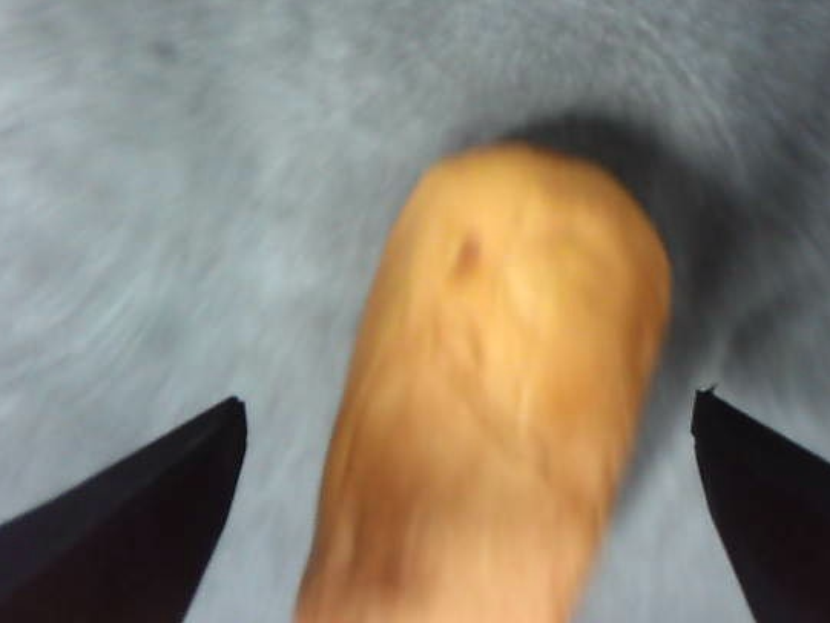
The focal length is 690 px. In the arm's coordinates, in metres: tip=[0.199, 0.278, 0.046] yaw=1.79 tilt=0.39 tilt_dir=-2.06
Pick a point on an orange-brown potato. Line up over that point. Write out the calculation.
Orange-brown potato: at (513, 327)
Where the gripper would land: (472, 418)
Offset right in the image: about 0.012 m
Offset up in the image: about 0.023 m
Image right, in the arm's axes = (cos(yaw), sin(yaw)) = (cos(1.79), sin(1.79)) = (-0.217, 0.976)
Image up, in the arm's axes = (-sin(yaw), cos(yaw)) = (-0.976, -0.217)
Move = offset right * image right + offset up * image up = 0.012 * (-0.217, 0.976) + 0.023 * (-0.976, -0.217) = (-0.025, 0.007) m
New position = tip + move = (0.199, 0.278) + (-0.025, 0.007) = (0.174, 0.285) m
Length of the move = sqrt((-0.025)^2 + 0.007^2) = 0.026 m
Lined up to begin with (within 0.02 m)? 0.026 >= 0.02, so no
